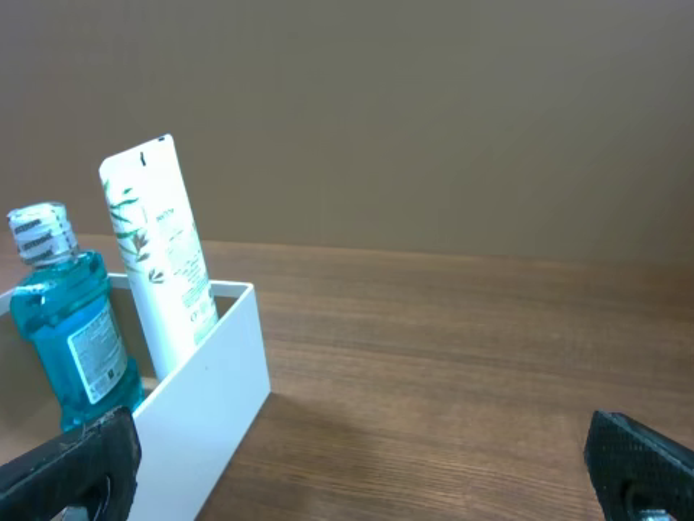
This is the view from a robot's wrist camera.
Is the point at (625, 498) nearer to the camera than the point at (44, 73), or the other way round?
The point at (625, 498)
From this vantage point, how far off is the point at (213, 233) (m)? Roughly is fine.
Roughly 0.71 meters
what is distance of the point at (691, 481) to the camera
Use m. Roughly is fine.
Roughly 0.06 meters
